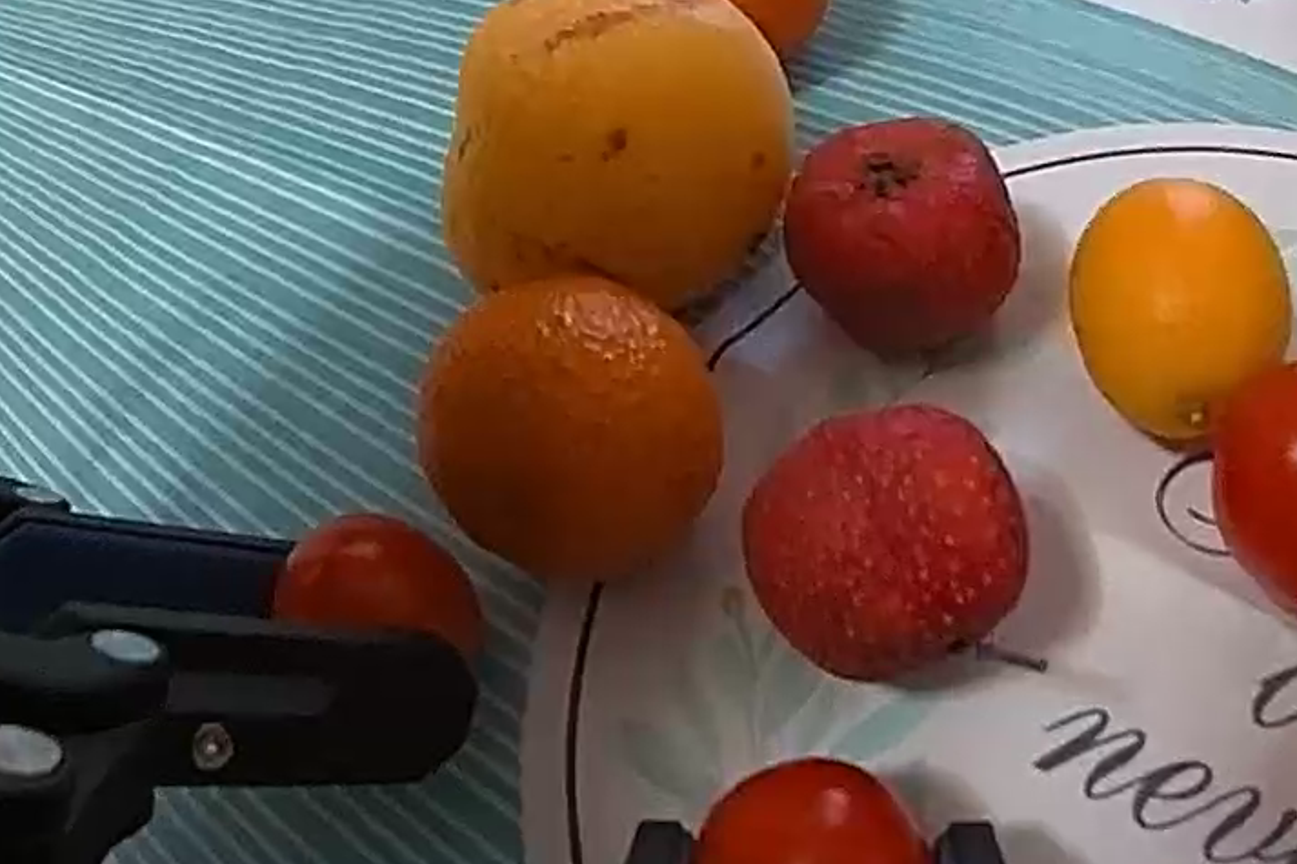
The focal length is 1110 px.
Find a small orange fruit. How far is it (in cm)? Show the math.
Location: (570, 441)
Edges: (492, 550), (648, 302)
Size in pixels = √((648 − 492)² + (550 − 302)²) = 293 px
Actual size ≈ 3.6 cm
Depth = focal length × actual size / size in pixels = 1110 × 3.6 / 293 = 13.6 cm
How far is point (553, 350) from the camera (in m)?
0.129
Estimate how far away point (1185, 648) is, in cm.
13.7
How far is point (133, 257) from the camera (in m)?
0.206
